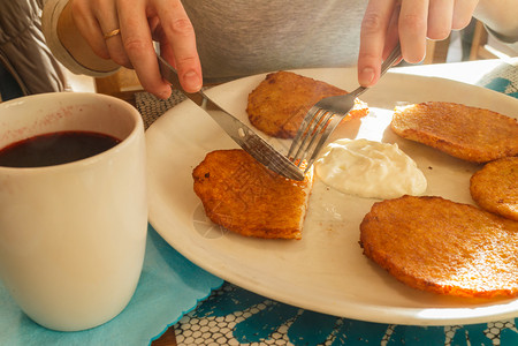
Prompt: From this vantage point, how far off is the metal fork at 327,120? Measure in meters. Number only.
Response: 0.547

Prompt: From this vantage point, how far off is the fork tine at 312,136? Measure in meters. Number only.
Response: 0.537

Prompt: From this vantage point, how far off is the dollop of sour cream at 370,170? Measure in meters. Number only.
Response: 0.529

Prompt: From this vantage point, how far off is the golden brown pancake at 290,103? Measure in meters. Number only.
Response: 0.611

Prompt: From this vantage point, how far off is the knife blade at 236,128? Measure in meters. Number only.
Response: 0.500

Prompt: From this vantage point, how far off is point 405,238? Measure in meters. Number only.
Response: 0.453

